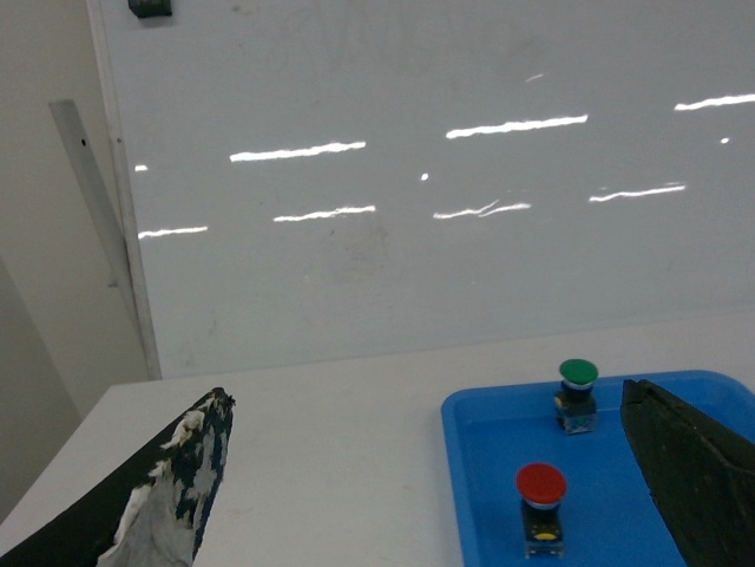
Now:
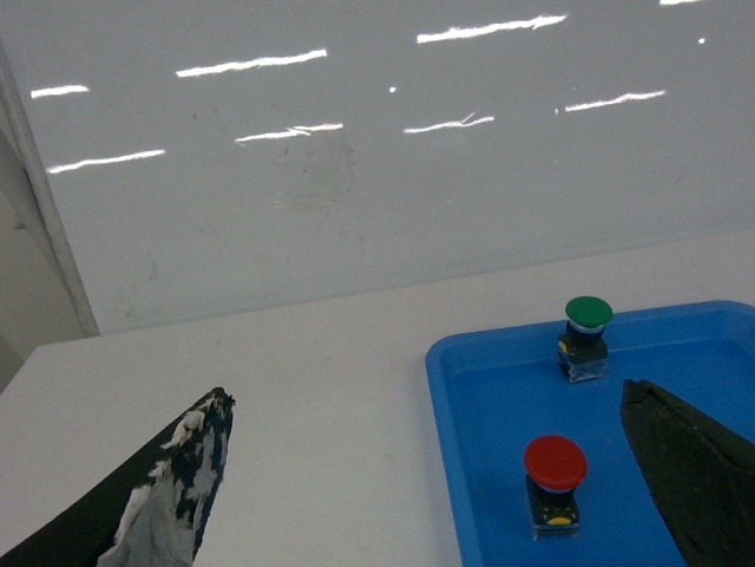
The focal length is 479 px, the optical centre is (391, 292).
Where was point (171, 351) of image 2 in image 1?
hidden
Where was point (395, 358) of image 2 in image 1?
[416, 408]
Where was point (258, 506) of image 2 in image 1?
[295, 521]
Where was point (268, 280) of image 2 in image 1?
[309, 338]
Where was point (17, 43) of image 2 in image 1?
[134, 144]
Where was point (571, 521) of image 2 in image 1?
[556, 537]
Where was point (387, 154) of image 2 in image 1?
[416, 236]
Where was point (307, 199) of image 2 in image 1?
[347, 270]
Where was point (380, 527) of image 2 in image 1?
[397, 543]
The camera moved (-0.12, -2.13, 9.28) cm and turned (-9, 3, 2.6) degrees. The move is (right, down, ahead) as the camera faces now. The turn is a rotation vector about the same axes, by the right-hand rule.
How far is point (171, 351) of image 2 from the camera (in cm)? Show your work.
Match in image 1: hidden, so can't triangulate
Depth by eye ≈ 54.9 cm
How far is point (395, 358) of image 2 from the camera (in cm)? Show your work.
Match in image 1: (416, 408)
Lens distortion: small
Without the rotation = (416, 408) rotated by (9, -3, -2.6) degrees = (394, 330)
Parallax in y = 330 − 358 = -28 px
Pixels from centre = 330 − 292 = 38 px
Depth = (focal length × move down − pixels from centre × move ahead) ÷ parallax = (479 × (-2.13) − 38 × 9.28) ÷ (-28) = (-1020.27 − 352.64) ÷ (-28) = -1372.91 ÷ (-28) = 49.0 cm
